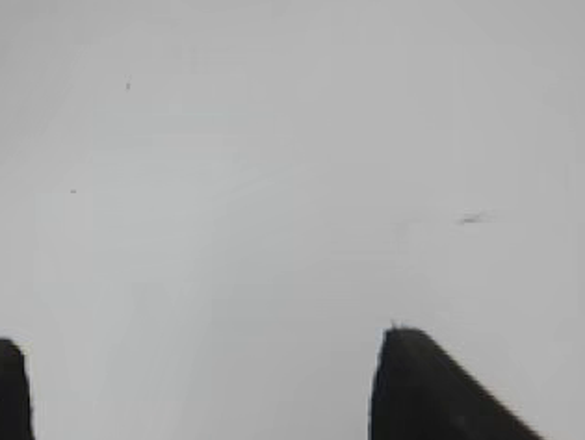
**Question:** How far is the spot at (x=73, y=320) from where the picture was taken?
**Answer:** 370 mm

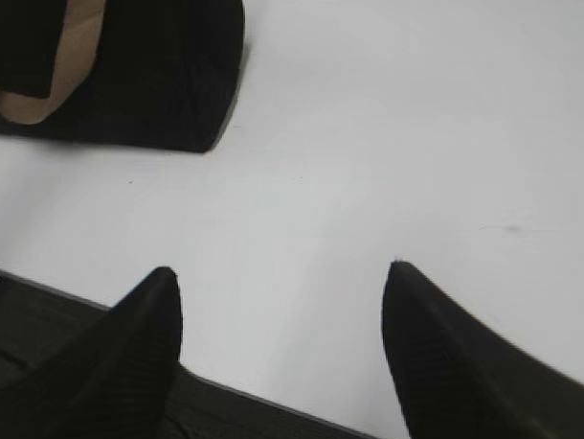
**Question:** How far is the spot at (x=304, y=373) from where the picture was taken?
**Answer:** 332 mm

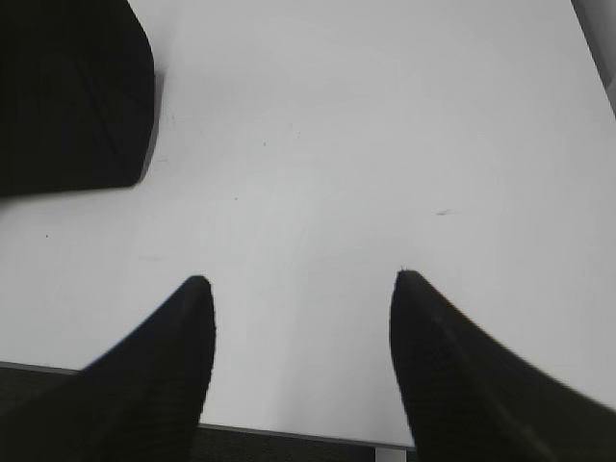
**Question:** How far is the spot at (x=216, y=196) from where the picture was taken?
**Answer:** 413 mm

